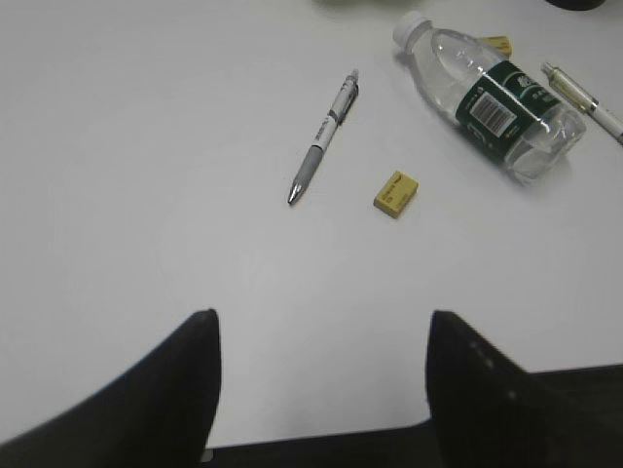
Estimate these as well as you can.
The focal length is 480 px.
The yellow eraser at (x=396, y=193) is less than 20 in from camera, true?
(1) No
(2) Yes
(2) Yes

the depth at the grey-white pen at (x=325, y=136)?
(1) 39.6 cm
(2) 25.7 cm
(1) 39.6 cm

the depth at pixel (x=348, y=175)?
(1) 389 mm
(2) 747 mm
(1) 389 mm

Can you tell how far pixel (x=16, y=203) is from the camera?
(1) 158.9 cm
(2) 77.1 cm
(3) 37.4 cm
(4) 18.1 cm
(3) 37.4 cm

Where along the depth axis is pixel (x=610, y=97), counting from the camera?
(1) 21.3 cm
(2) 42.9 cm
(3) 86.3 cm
(2) 42.9 cm

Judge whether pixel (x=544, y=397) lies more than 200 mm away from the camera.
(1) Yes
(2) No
(2) No

